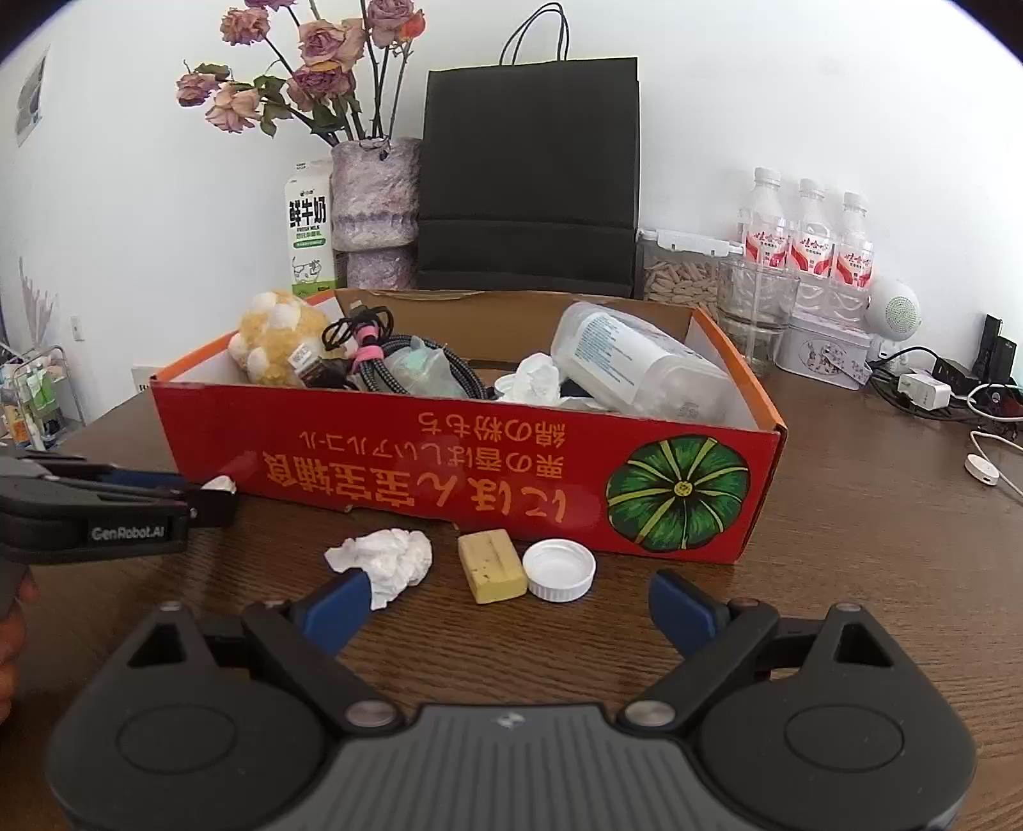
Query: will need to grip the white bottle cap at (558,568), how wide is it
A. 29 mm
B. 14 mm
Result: A
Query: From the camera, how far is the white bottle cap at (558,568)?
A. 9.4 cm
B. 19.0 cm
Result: B
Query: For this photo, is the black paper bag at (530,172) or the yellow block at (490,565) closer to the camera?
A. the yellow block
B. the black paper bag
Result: A
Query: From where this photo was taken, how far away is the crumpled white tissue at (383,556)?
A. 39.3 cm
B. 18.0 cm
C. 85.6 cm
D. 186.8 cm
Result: B
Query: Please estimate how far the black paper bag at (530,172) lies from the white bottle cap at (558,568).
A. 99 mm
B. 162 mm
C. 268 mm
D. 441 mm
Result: D
